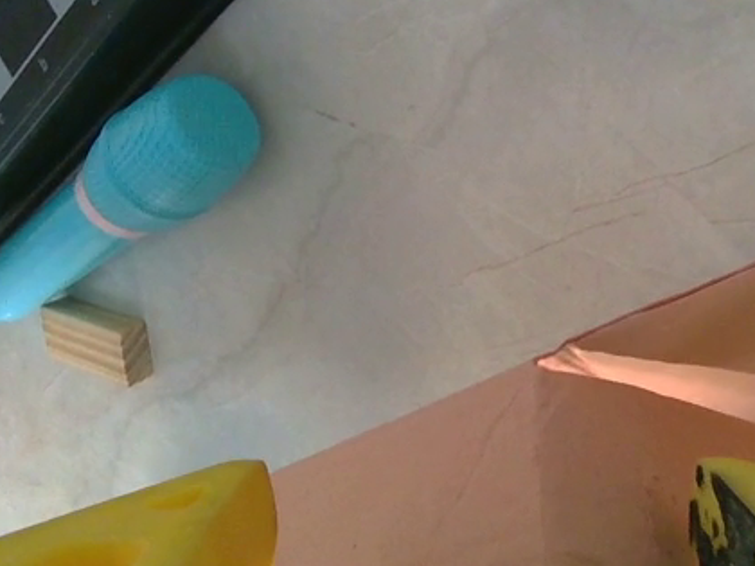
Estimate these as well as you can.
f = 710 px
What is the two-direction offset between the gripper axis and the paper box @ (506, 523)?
Right: 0.4 cm; down: 0.4 cm
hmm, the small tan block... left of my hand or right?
Left
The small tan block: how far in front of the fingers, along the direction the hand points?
20.3 cm
